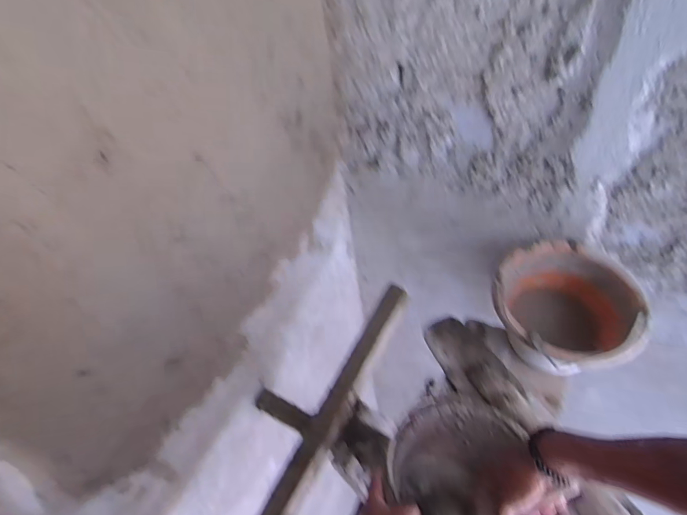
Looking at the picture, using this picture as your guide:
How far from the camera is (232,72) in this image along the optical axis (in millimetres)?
589

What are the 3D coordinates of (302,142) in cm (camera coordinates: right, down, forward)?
(-7.1, -20.8, 79.7)

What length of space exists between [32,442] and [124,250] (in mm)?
219

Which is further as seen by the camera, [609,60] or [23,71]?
[609,60]

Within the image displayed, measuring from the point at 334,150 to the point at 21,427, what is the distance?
668 millimetres

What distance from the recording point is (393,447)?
591 millimetres

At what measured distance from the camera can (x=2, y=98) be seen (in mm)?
362

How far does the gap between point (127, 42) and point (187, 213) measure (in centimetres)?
20.3

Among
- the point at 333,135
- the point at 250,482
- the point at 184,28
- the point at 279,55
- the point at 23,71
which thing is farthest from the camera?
the point at 250,482

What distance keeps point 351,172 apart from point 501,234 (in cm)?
34.9

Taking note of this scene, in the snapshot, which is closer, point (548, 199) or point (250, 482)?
point (548, 199)

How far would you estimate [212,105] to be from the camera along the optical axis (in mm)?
571

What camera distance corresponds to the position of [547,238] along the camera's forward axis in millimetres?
845

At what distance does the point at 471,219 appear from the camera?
0.895 metres

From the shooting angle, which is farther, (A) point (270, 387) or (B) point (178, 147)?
(A) point (270, 387)

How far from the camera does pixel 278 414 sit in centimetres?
92.5

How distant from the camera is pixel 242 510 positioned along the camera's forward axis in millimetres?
1050

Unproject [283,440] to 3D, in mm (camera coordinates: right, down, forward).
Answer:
(-153, 474, 1148)

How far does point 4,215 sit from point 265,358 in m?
0.605

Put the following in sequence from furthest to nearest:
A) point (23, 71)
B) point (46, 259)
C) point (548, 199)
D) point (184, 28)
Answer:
point (548, 199) → point (184, 28) → point (46, 259) → point (23, 71)

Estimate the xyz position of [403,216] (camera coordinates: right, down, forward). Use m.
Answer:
(0.140, -0.093, 0.996)

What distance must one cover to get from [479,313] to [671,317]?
0.403 meters

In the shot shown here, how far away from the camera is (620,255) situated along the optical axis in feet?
2.698
